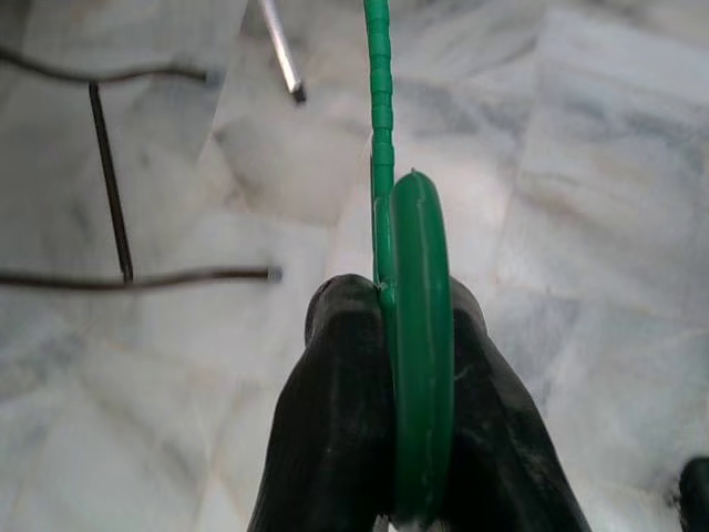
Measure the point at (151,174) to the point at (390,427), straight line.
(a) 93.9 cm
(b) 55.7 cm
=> a
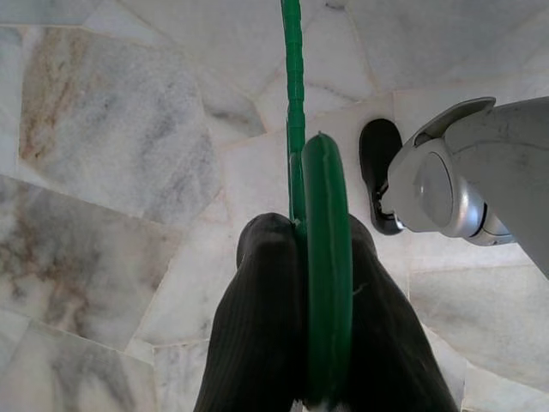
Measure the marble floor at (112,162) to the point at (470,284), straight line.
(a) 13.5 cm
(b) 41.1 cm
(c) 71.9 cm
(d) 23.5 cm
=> c
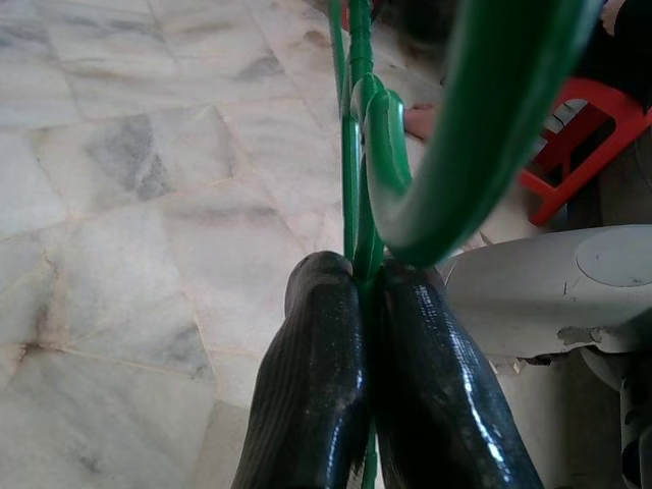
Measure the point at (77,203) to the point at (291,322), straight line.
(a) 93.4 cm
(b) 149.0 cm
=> a
